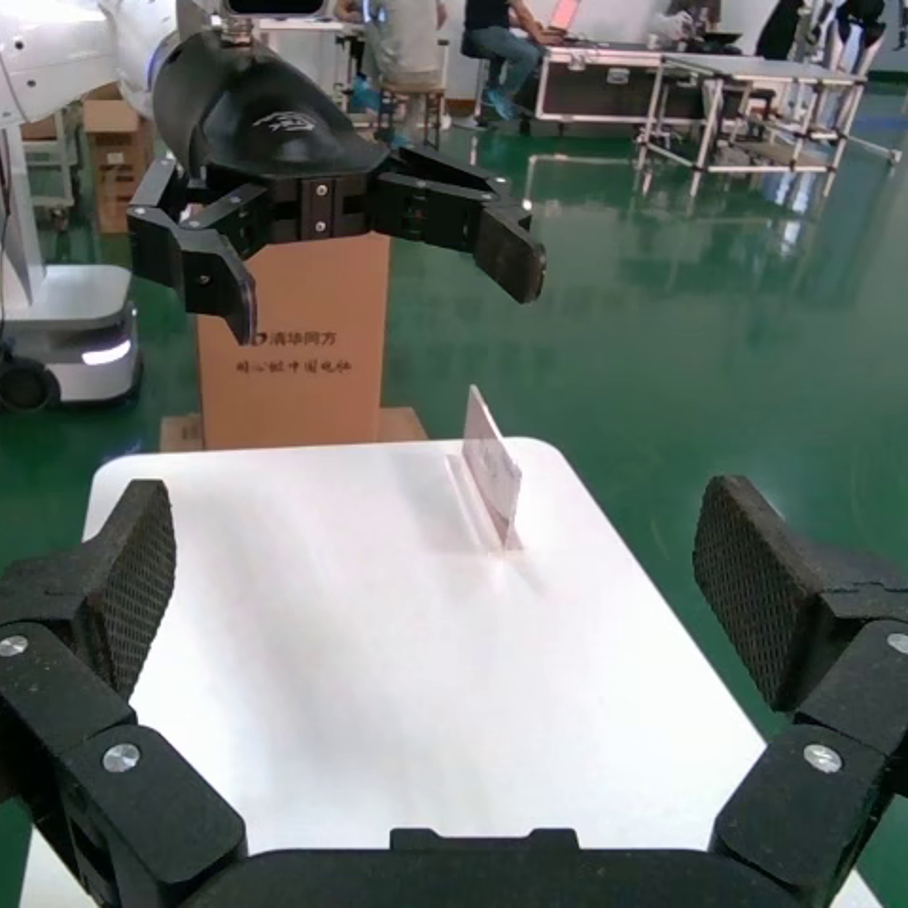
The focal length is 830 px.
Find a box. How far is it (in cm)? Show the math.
Position in the image: (290, 388)
Edges: (198, 347), (383, 338)
Apparent span = sqrt((383 - 198)^2 + (347 - 338)^2) = 185 px
Physical span ≈ 34.5 cm
Depth = focal length * physical span / apparent span = 830 * 34.5 / 185 = 154.8 cm
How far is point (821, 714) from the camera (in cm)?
8.6
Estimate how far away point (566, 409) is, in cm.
244.5
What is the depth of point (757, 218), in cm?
382.3
